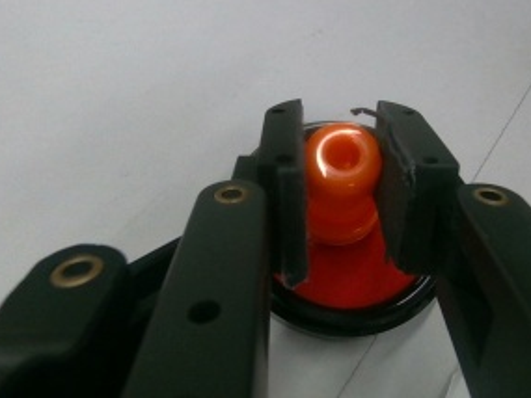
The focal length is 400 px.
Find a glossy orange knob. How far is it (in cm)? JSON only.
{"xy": [341, 149], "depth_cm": 10.2}
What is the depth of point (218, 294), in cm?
5.3
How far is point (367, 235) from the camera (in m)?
0.107
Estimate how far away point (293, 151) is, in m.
0.082
